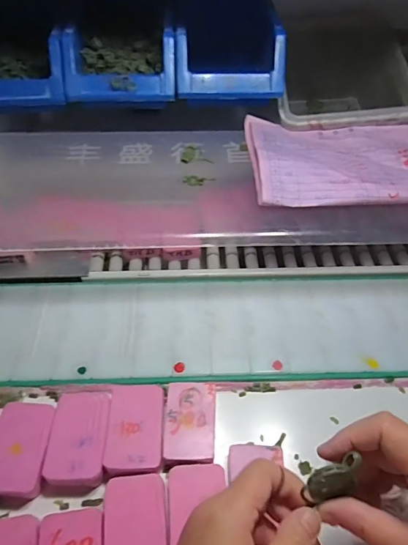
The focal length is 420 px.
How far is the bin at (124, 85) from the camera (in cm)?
48.9
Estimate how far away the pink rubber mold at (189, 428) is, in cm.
36.5
